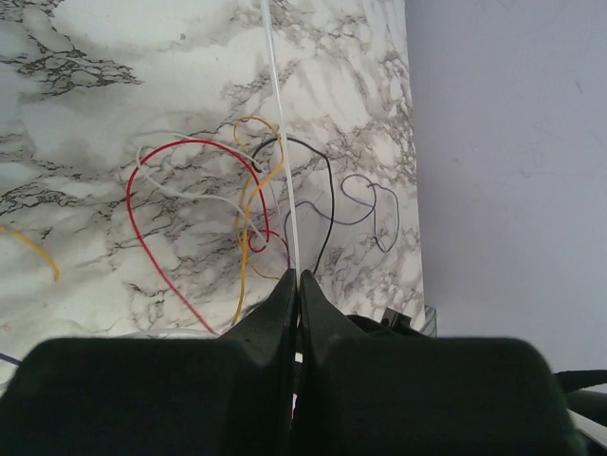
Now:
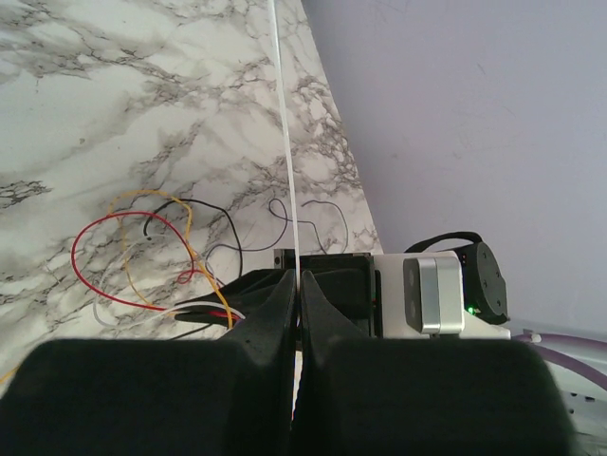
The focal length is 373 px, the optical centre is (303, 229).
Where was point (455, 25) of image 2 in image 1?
[564, 33]
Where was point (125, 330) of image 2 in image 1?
[184, 275]
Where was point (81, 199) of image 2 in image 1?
[169, 105]
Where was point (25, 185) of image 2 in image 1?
[114, 67]
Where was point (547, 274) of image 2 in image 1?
[590, 318]
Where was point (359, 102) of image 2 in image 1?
[432, 94]
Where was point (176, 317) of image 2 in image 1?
moved
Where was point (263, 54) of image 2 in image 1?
[362, 11]
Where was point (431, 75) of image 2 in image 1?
[520, 82]
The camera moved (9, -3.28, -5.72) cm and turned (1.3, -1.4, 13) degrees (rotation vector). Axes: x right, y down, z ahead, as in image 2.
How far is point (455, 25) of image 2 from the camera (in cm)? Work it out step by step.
Match in image 1: (564, 33)
Lens distortion: small
Without the rotation = (564, 33) rotated by (-1.3, 1.4, -13) degrees = (524, -14)
Parallax in x = 524 − 455 = 69 px
Pixels from centre = 524 − 303 = 221 px
Depth = (focal length × move right − pixels from centre × move ahead) ÷ parallax = (373 × 9 − 221 × (-5.72)) ÷ 69 = (3357 − (-1264.12)) ÷ 69 = 4621.12 ÷ 69 = 67.0 cm
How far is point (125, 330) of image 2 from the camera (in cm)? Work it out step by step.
Match in image 1: (184, 275)
Lens distortion: small
Without the rotation = (184, 275) rotated by (-1.3, 1.4, -13) degrees = (208, 308)
Parallax in x = 208 − 125 = 83 px
Pixels from centre = 208 − 303 = -95 px
Depth = (focal length × move right − pixels from centre × move ahead) ÷ parallax = (373 × 9 − (-95) × (-5.72)) ÷ 83 = (3357 − 543.4) ÷ 83 = 2813.6 ÷ 83 = 33.9 cm
